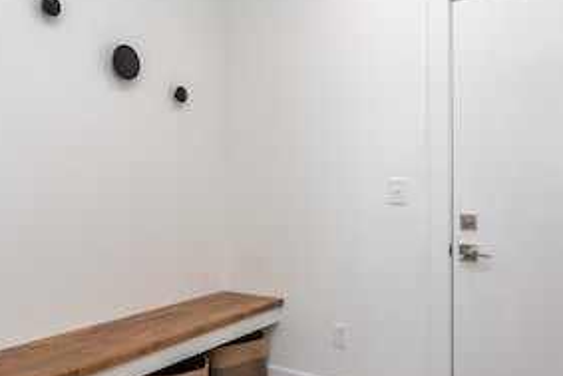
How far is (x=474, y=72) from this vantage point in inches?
92.8

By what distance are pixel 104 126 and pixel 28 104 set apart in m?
0.39

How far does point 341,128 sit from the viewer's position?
8.88 ft

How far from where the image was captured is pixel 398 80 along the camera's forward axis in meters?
2.54

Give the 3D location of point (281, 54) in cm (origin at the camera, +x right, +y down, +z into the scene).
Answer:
(-2, -76, 290)

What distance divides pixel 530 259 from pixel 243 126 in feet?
5.41

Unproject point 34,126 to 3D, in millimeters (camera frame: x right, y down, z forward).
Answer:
(-1034, -257, 2038)

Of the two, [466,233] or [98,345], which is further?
[466,233]

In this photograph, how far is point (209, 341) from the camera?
7.84ft

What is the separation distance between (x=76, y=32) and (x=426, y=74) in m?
1.62

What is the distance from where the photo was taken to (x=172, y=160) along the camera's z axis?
273cm

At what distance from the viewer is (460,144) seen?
2.39m

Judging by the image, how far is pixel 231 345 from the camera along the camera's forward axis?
8.91 feet

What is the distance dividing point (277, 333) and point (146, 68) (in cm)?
164

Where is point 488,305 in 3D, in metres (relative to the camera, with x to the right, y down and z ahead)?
(0.90, 0.52, 2.34)

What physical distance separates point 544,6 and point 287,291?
184 cm

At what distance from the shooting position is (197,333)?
2.28 metres

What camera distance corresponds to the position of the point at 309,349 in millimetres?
2827

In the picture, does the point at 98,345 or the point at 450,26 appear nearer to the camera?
the point at 98,345

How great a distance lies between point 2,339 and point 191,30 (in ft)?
6.13
